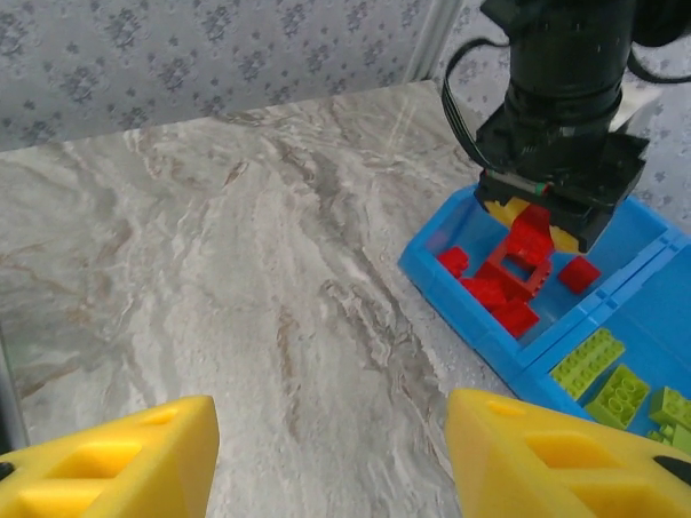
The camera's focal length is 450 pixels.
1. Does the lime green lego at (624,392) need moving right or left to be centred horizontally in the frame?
Left.
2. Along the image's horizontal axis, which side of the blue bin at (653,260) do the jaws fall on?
Left.
